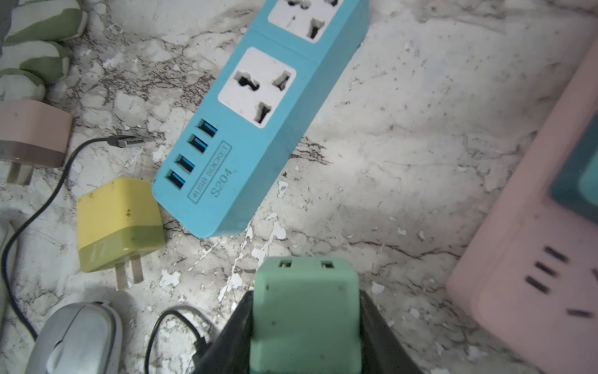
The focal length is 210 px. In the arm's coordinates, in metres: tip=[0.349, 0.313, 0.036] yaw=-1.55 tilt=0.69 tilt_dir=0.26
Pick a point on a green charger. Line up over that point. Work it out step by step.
Green charger: pixel (306, 326)
Where the gripper would land: (301, 305)
Gap right in the picture ≈ 0.005 m
Gap up in the picture ≈ 0.000 m
Picture right, in the arm's axes = (cos(yaw), sin(yaw)) = (cos(-1.55), sin(-1.55)) = (0.021, -1.000)
Picture up, in the arm's axes = (-sin(yaw), cos(yaw)) = (1.000, 0.021)
Move = gap right × picture right + gap up × picture up = 0.005 × (0.021, -1.000) + 0.000 × (1.000, 0.021) = (0.000, -0.005) m
Target = tip + move = (0.349, 0.313) + (0.000, -0.005) = (0.349, 0.308) m
Length of the move = √(0.000² + (-0.005)²) = 0.005 m
Already lined up (within 0.02 m)? 0.005 < 0.02, so yes
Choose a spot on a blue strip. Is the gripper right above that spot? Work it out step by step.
Blue strip: pixel (259, 130)
Where the gripper would land: (301, 305)
Gap right in the picture ≈ -0.021 m
Gap up in the picture ≈ 0.077 m
Picture right, in the arm's axes = (cos(yaw), sin(yaw)) = (cos(-1.55), sin(-1.55)) = (0.021, -1.000)
Picture up, in the arm's axes = (-sin(yaw), cos(yaw)) = (1.000, 0.021)
Move = gap right × picture right + gap up × picture up = -0.021 × (0.021, -1.000) + 0.077 × (1.000, 0.021) = (0.077, 0.023) m
Target = tip + move = (0.349, 0.313) + (0.077, 0.023) = (0.426, 0.336) m
Length of the move = √(0.077² + 0.023²) = 0.080 m
Lined up (within 0.02 m)? 0.080 ≥ 0.02, so no
